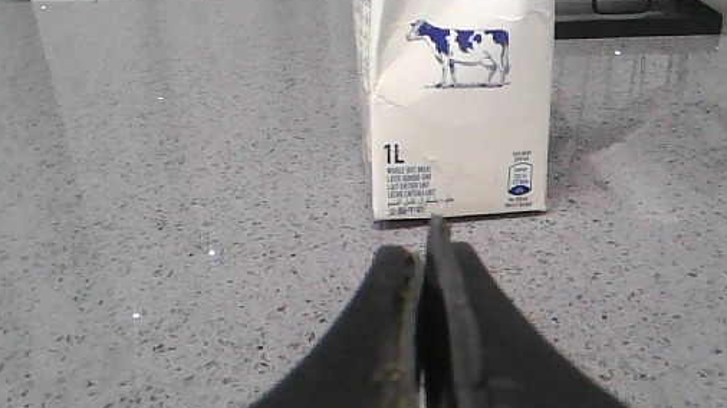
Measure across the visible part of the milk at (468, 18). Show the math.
True size ≈ 7.6 cm
Edges: (355, 18), (552, 18)
Size in pixels = 552 - 355 = 197 px
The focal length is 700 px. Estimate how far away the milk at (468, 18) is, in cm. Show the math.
Distance from the camera = focal length · true size / size in pixels = 700 · 7.6 / 197 = 27.0 cm
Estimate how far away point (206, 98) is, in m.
0.45
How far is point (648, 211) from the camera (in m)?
0.30
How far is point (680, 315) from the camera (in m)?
0.24
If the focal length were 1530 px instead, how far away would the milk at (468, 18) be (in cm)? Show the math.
Distance from the camera = focal length · true size / size in pixels = 1530 · 7.6 / 197 = 59.0 cm
